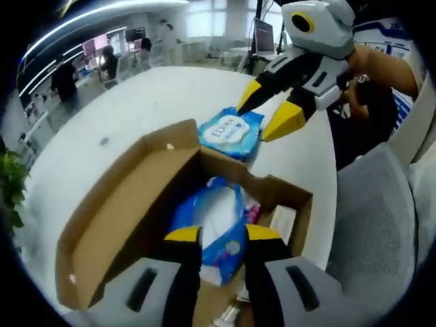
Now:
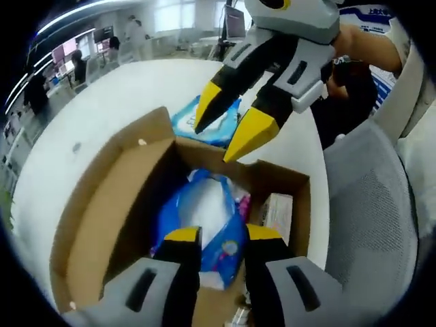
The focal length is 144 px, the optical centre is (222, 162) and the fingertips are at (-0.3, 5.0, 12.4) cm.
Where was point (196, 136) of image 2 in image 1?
[219, 147]
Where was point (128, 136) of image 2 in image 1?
[157, 140]
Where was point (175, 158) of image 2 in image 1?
[198, 165]
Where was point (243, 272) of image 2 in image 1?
[243, 271]
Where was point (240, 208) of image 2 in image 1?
[248, 216]
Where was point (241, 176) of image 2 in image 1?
[253, 187]
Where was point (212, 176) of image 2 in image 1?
[229, 185]
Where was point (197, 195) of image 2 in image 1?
[212, 199]
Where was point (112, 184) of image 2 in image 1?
[137, 180]
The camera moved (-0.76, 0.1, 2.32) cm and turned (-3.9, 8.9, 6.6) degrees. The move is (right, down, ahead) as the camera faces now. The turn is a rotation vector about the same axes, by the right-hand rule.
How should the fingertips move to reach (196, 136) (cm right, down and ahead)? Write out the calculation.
Match in image 1: (219, 147)
Lens distortion: small
Corrected for the turn = (219, 147) rotated by (3.9, -8.9, -6.6) degrees = (194, 138)
Parallax in x = 194 - 196 = -2 px, too small to triangulate
Estimated depth ≈ 22.0 cm
Right of the camera = (x - centre x) · depth / focal length = (196 - 222) · 22.0 / 144 = -4.0 cm
Down from the camera = (y - centre y) · depth / focal length = (136 - 162) · 22.0 / 144 = -4.0 cm
Offset = (right, down, depth) - fingertips = (-4.0, -4.0, 22.0) - (-0.3, 5.0, 12.4) = (-3.7, -9.0, 9.6) cm
Between the fingers? no
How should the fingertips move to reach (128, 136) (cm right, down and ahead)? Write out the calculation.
Match in image 1: (157, 140)
Lens distortion: too large to triangulate
Estimated depth ≈ 19.0 cm
Right of the camera ≈ -15.0 cm
Down from the camera ≈ -4.1 cm
Offset = (right, down, depth) - fingertips = (-15.0, -4.1, 19.0) - (-0.3, 5.0, 12.4) = (-14.7, -9.1, 6.6) cm
Between the fingers? no
